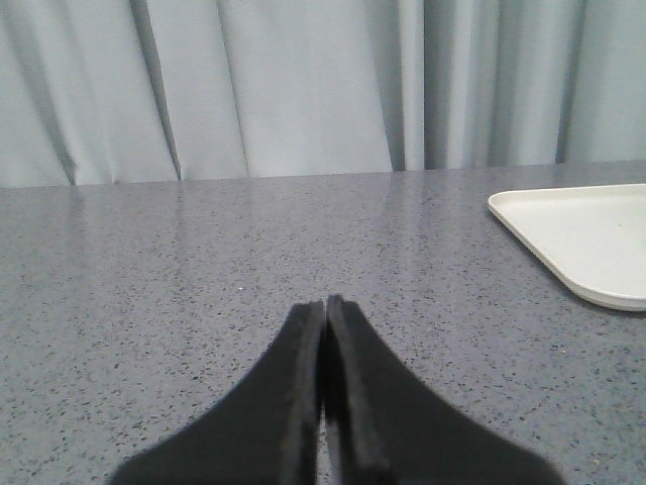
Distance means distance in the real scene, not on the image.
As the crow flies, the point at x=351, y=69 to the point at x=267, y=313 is 380 millimeters.
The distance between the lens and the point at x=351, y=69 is 603 millimeters.
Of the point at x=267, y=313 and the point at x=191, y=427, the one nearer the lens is the point at x=191, y=427.
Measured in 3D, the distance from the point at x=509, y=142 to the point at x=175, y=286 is 494 millimeters.
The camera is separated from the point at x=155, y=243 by 449 millimeters.
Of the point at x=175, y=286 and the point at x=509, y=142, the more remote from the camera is the point at x=509, y=142.
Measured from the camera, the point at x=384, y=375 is 82 millimeters away.
